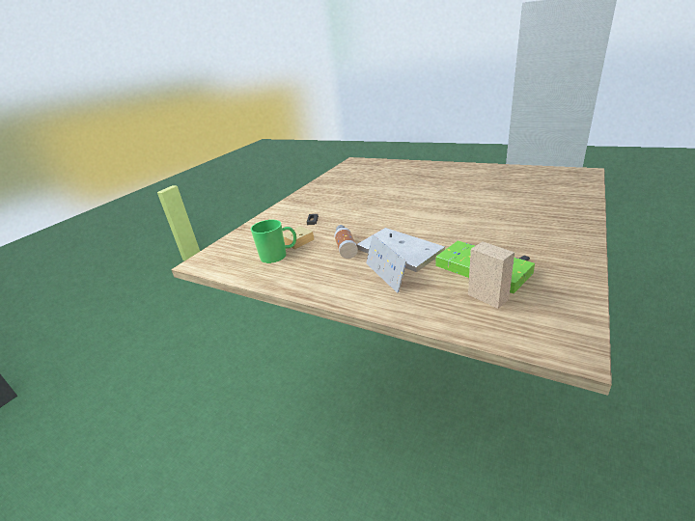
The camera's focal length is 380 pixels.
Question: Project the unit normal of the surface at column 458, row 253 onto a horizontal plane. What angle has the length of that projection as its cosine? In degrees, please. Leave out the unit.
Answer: 90

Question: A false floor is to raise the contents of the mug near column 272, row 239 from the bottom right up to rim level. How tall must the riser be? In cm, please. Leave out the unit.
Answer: 9.6

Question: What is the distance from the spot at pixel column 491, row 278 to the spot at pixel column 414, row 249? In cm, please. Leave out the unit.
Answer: 28.7

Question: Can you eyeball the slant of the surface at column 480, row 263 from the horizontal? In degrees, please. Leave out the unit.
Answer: 90

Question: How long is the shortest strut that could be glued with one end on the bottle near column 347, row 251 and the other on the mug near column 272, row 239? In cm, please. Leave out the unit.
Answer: 11.4

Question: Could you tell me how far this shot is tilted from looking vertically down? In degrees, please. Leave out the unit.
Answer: 60

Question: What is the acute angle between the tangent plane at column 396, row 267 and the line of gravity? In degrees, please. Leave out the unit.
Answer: 18

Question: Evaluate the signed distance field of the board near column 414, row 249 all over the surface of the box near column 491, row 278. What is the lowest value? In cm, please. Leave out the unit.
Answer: 15.5

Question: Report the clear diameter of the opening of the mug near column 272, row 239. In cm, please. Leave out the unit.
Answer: 8.2

